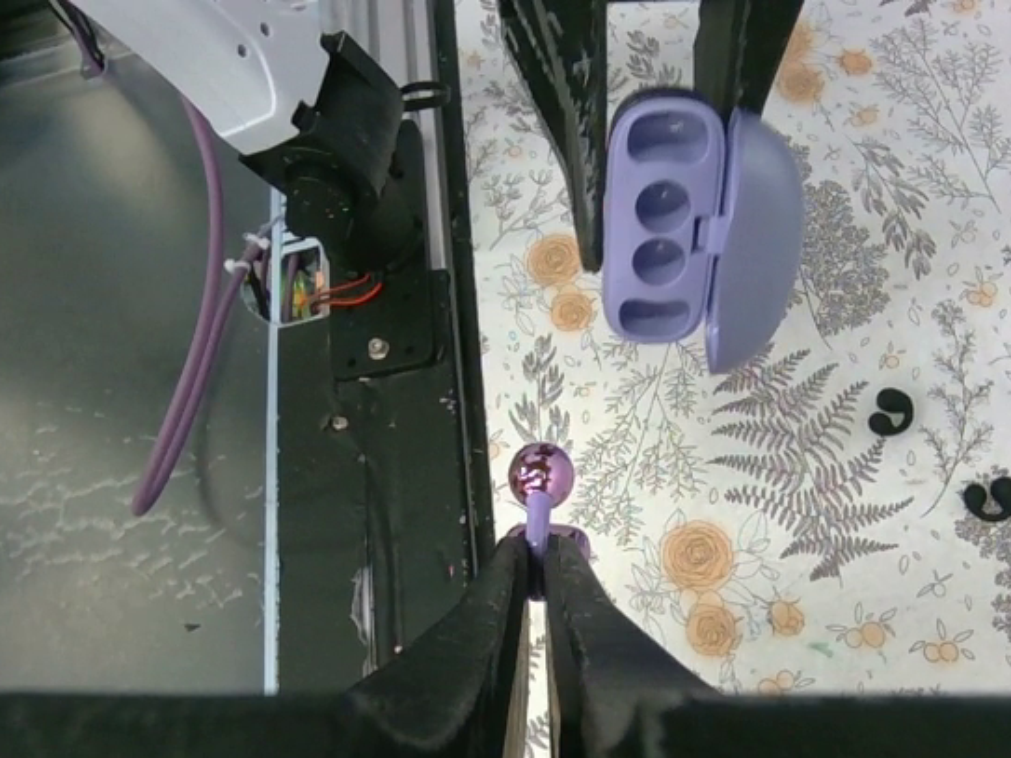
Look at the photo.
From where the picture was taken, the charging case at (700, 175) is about 0.19 meters away.
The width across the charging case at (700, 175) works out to 0.05 meters.
